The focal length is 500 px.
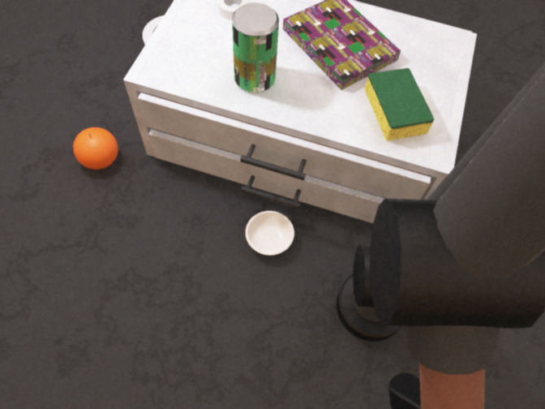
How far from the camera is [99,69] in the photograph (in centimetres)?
106.1

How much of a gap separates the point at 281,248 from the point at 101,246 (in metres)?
0.309

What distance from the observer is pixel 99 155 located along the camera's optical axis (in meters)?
0.892

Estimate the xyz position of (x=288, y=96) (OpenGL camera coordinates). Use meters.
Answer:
(0.025, 0.170, -0.783)

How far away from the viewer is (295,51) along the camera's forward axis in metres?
0.830

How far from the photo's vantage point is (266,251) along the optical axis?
864 millimetres

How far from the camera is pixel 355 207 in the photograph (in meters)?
0.861

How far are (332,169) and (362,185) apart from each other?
58 millimetres

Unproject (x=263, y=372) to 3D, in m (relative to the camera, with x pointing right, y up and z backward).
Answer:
(-0.013, -0.261, -0.776)

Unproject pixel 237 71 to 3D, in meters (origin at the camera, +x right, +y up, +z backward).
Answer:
(-0.053, 0.201, -0.756)

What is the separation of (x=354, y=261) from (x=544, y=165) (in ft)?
1.637

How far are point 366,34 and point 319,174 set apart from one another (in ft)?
0.810

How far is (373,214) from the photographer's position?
2.832ft

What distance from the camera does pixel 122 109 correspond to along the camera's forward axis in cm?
101.2

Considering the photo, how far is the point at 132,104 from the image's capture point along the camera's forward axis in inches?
32.80

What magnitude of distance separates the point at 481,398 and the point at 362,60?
56.6 cm

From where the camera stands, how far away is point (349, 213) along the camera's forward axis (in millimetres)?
884

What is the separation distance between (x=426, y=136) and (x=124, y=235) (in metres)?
0.534
